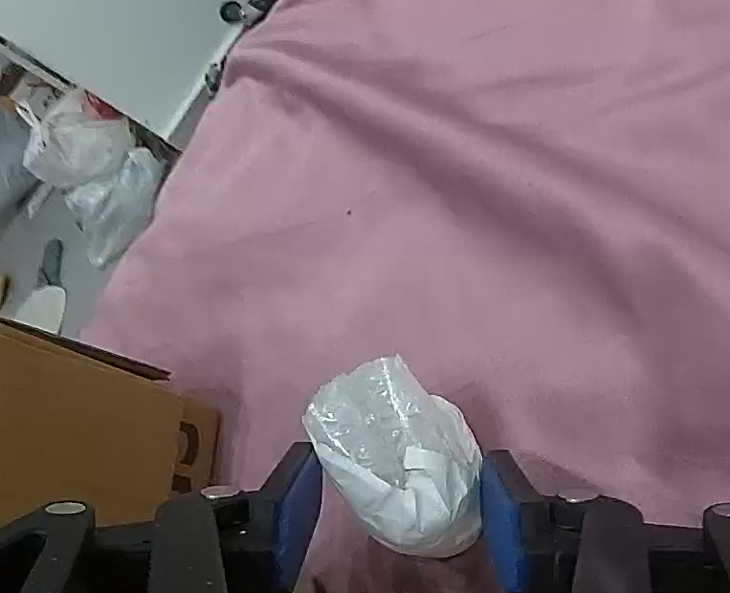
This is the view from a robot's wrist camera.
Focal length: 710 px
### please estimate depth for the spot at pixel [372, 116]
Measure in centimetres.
22.0 centimetres

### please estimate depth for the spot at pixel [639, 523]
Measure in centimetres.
8.6 centimetres

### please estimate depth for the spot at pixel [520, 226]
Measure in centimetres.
17.3 centimetres

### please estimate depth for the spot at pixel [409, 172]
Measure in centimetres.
20.9 centimetres

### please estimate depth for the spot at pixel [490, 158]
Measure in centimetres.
18.2 centimetres

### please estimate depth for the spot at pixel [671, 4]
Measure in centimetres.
16.9 centimetres

